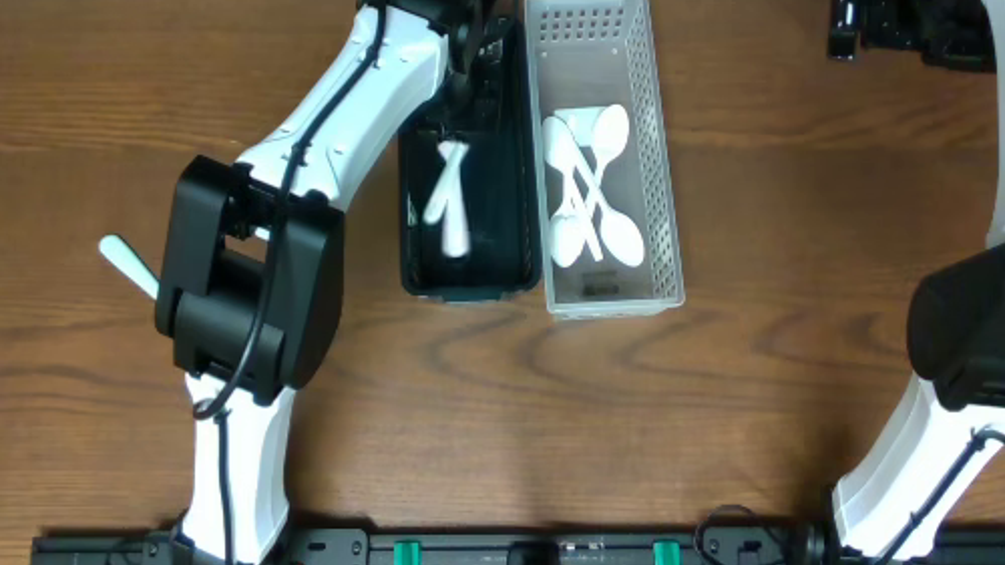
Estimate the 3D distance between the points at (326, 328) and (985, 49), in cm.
51.8
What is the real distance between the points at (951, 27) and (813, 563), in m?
0.412
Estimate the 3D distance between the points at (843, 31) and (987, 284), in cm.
30.5
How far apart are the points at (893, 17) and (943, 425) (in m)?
0.308
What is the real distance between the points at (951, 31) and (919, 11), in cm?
2.6
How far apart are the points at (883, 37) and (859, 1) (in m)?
0.044
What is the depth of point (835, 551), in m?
0.683
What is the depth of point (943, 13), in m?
0.634
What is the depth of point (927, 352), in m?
0.533
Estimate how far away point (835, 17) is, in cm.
71.4
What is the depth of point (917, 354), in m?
0.546
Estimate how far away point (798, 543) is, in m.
0.725
